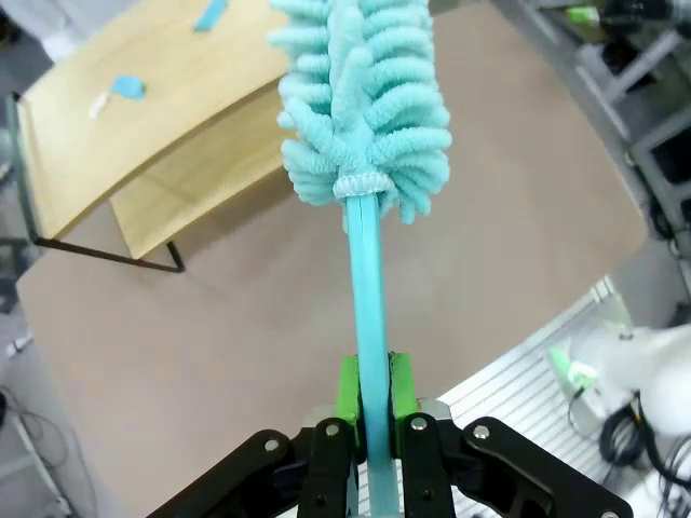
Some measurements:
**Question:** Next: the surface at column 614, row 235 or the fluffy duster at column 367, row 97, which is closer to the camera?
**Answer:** The fluffy duster at column 367, row 97

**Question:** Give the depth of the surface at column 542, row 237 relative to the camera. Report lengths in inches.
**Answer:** 24.9 in

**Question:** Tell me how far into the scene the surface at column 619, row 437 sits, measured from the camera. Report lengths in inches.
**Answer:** 28.0 in

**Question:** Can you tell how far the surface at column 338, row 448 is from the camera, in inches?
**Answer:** 3.8 in

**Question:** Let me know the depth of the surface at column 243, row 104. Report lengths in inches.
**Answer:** 12.1 in

